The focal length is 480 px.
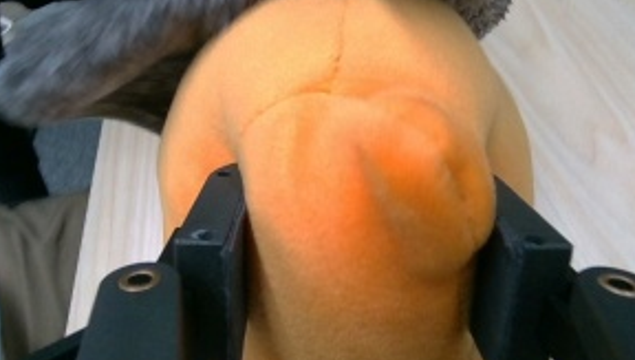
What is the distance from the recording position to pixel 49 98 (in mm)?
126

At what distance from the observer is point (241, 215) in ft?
0.26

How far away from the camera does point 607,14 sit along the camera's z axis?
0.958ft

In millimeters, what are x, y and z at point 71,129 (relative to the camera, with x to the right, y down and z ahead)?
(-632, -131, 1204)

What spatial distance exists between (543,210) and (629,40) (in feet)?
0.46

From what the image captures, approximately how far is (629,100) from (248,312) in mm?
245

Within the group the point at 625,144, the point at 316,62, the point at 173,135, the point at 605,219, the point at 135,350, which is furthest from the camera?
the point at 625,144

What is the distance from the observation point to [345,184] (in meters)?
0.07

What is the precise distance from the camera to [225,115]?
88 mm

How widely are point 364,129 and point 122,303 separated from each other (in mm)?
41

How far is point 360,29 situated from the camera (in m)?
0.08

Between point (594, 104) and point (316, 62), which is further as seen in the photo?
point (594, 104)

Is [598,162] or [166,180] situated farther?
[598,162]

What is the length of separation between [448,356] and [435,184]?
32mm

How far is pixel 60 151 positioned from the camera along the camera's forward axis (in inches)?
45.72

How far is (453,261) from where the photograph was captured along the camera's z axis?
0.07 m

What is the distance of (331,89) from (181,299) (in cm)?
3.8

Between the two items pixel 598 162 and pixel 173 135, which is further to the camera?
pixel 598 162

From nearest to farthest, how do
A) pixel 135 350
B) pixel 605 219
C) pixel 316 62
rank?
1. pixel 135 350
2. pixel 316 62
3. pixel 605 219

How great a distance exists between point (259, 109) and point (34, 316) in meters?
0.28

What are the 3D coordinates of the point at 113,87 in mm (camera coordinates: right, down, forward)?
(-57, -26, 131)

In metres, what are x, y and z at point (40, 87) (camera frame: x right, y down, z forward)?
(-0.074, -0.025, 0.125)

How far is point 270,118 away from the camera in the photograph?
0.08 metres
